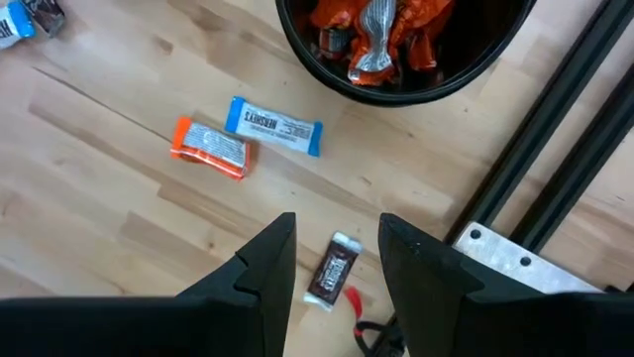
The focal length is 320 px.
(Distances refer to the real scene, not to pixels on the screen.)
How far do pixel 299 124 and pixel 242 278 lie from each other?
0.25 m

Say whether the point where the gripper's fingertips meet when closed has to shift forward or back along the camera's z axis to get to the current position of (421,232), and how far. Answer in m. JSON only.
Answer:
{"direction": "back", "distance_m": 0.021}

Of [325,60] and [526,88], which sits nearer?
[325,60]

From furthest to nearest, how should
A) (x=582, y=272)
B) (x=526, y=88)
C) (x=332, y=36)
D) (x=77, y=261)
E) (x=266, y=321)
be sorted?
(x=77, y=261), (x=582, y=272), (x=526, y=88), (x=332, y=36), (x=266, y=321)

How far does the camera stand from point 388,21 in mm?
228

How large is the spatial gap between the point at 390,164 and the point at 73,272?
1.202 ft

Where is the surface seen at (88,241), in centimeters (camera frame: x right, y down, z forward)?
(-24.8, 7.1, 34.9)

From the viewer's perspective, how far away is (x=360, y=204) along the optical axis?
32.3cm

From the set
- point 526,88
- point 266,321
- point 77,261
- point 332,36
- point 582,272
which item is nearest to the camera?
point 266,321

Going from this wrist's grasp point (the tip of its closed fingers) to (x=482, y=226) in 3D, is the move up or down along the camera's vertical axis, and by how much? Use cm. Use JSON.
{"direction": "down", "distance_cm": 2.8}

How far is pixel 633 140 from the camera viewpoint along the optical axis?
295 mm

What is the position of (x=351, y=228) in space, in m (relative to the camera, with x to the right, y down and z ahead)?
(0.036, 0.053, 0.328)

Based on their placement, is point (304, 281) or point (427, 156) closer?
point (427, 156)

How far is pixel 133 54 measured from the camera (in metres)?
0.31

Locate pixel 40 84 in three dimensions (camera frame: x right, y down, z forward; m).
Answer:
(-0.277, -0.092, 0.321)

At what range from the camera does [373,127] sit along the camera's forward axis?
0.31 m

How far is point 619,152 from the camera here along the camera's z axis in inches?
11.69

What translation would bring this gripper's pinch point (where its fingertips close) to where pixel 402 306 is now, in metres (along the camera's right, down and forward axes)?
(0.013, 0.017, -0.022)

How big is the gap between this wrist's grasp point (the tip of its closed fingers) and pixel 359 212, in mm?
219

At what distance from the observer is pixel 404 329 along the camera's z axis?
0.283 feet

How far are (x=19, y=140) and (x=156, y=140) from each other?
149 mm

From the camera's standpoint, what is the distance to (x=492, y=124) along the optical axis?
30.1cm

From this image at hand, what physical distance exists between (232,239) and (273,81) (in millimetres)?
166

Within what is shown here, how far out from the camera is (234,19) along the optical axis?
0.978ft

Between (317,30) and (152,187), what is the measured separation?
0.746 ft

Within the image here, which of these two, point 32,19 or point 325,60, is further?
point 32,19

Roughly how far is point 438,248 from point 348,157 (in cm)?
24.0
